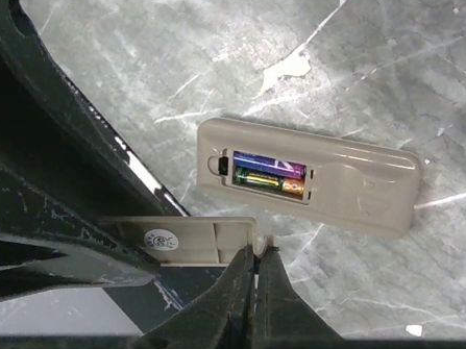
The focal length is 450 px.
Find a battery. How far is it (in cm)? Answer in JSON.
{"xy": [247, 160], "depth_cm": 26.3}
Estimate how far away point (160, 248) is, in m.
0.145
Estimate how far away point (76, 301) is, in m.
0.396
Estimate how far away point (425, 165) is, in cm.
24.4
